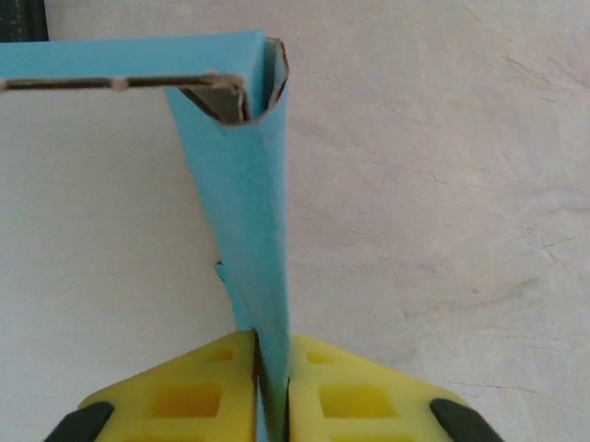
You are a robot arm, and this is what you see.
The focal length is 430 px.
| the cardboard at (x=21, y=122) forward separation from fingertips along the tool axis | 20cm |
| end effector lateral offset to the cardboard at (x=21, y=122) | 16cm to the left |
